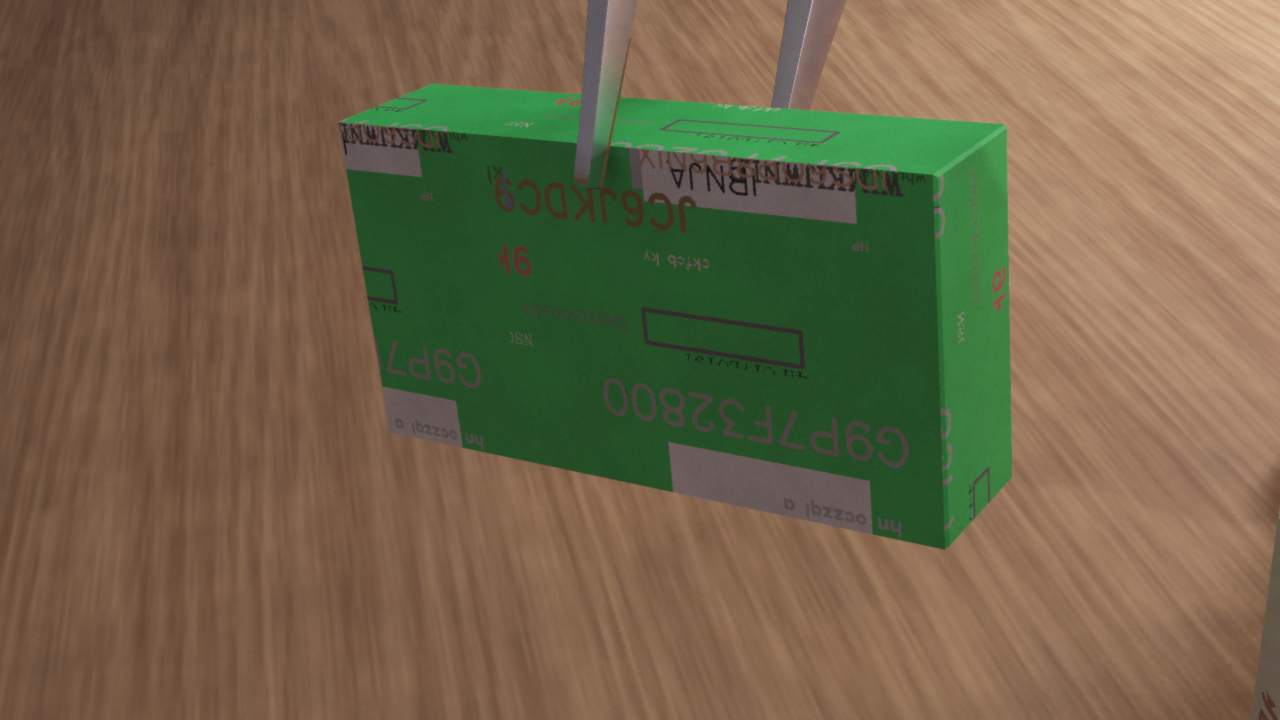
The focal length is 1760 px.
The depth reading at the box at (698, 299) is 41.8 cm.
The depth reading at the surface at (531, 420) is 46.4 cm.
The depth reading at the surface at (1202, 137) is 102.7 cm.
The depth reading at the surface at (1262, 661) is 45.0 cm.
